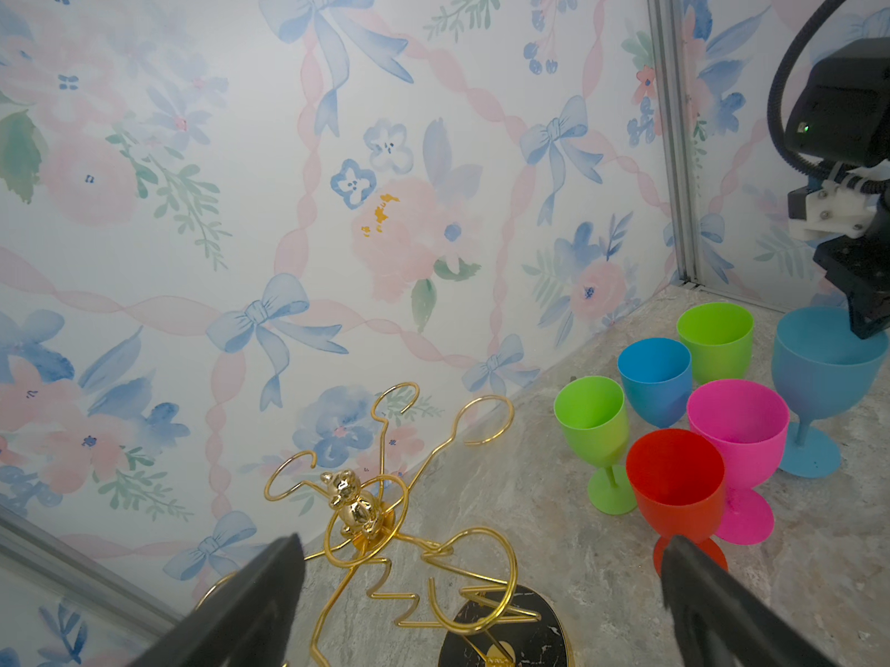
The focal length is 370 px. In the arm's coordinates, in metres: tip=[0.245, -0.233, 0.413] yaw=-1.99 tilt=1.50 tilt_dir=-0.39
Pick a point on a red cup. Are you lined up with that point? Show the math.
Red cup: at (676, 471)
Spot straight below the gripper: below the picture
Error right in the picture ≈ 0.119 m
Error up in the picture ≈ 0.215 m
Picture right, in the arm's axes = (cos(yaw), sin(yaw)) = (cos(-1.99), sin(-1.99)) = (-0.407, -0.913)
Picture up, in the arm's axes = (-sin(yaw), cos(yaw)) = (0.913, -0.407)
Move = error right · picture right + error up · picture up = 0.119 · (-0.407, -0.913) + 0.215 · (0.913, -0.407) = (0.148, -0.196) m
Target = tip + move = (0.245, -0.233) + (0.148, -0.196) = (0.393, -0.429) m
Distance to move = √(0.148² + (-0.196)²) = 0.246 m
Lined up (within 0.02 m)? 0.246 ≥ 0.02, so no
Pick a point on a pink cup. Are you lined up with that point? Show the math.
Pink cup: at (736, 411)
Spot straight below the gripper: below the picture
Error right in the picture ≈ 0.202 m
Error up in the picture ≈ 0.255 m
Picture right, in the arm's axes = (cos(yaw), sin(yaw)) = (cos(-1.99), sin(-1.99)) = (-0.407, -0.913)
Picture up, in the arm's axes = (-sin(yaw), cos(yaw)) = (0.913, -0.407)
Move = error right · picture right + error up · picture up = 0.202 · (-0.407, -0.913) + 0.255 · (0.913, -0.407) = (0.151, -0.288) m
Target = tip + move = (0.245, -0.233) + (0.151, -0.288) = (0.396, -0.521) m
Distance to move = √(0.151² + (-0.288)²) = 0.325 m
Lined up (within 0.02 m)? 0.325 ≥ 0.02, so no
